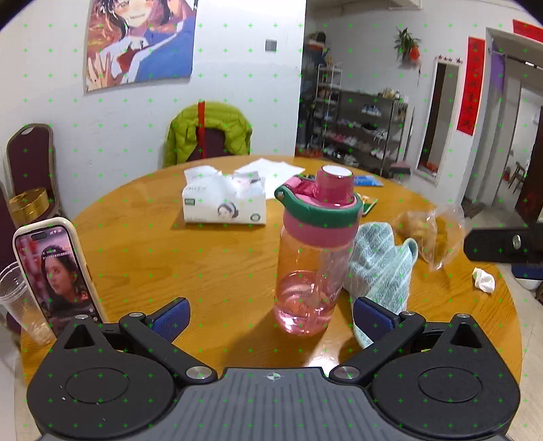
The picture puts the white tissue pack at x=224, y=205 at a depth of 0.438 m.
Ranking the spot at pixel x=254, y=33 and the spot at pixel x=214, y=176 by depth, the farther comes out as the spot at pixel x=254, y=33.
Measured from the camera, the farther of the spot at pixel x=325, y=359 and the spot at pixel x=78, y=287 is the spot at pixel x=325, y=359.
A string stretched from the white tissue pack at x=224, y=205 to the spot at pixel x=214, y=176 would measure 0.063 m.
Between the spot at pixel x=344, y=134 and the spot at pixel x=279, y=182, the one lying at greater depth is the spot at pixel x=344, y=134.
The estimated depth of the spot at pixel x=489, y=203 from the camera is 2.578 m.
